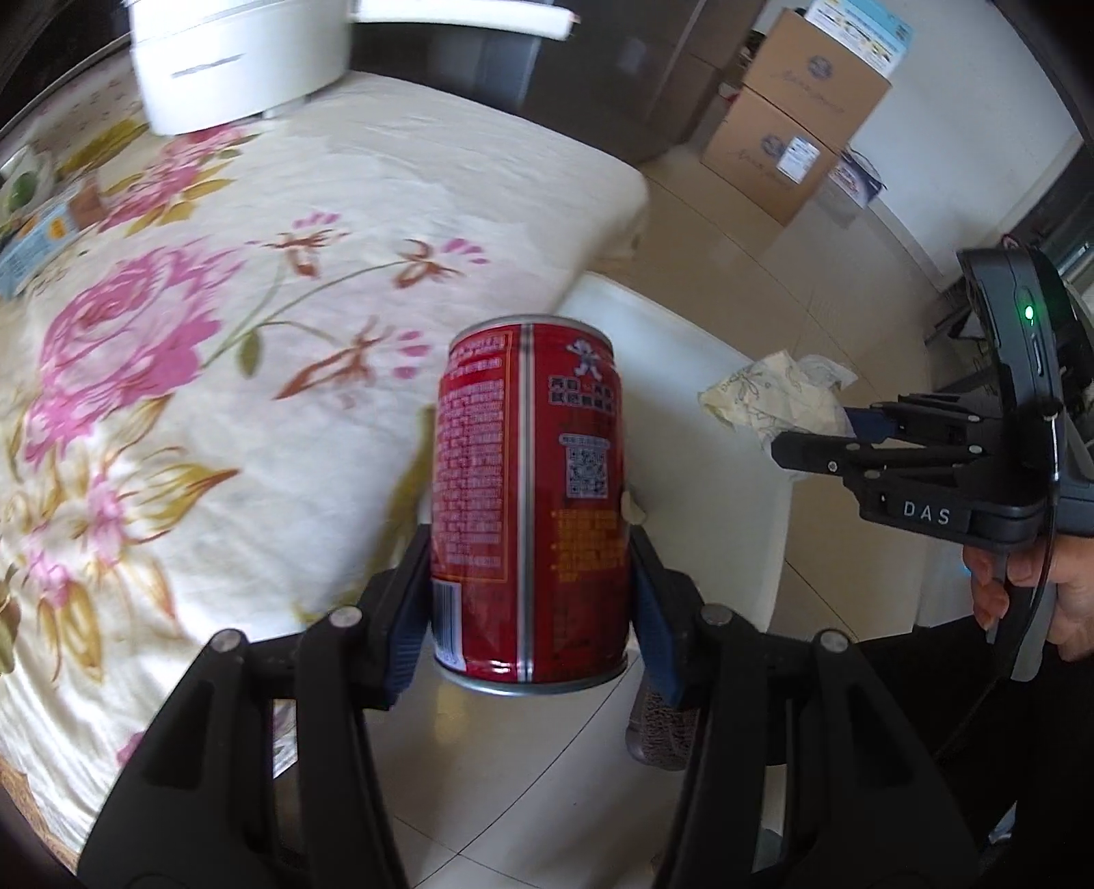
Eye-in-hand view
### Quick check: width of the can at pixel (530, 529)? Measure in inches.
about 1.8 inches

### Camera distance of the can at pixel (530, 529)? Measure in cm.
about 8.9 centimeters

